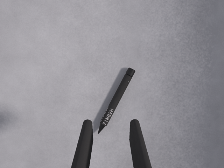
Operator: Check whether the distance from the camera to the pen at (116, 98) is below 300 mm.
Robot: Yep
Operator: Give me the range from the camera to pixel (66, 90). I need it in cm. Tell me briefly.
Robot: The distance between the lens and pixel (66, 90) is 21.8 cm.
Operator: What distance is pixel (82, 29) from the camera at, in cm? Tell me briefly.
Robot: Relative to the camera, pixel (82, 29) sits at a depth of 21.0 cm.
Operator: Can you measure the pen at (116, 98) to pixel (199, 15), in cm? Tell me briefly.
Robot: Measured in 3D, the distance from the pen at (116, 98) to pixel (199, 15) is 16.7 cm.
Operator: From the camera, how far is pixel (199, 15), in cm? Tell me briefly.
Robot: From where the picture was taken, pixel (199, 15) is about 22.5 cm away.
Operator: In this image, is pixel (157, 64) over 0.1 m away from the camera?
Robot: Yep
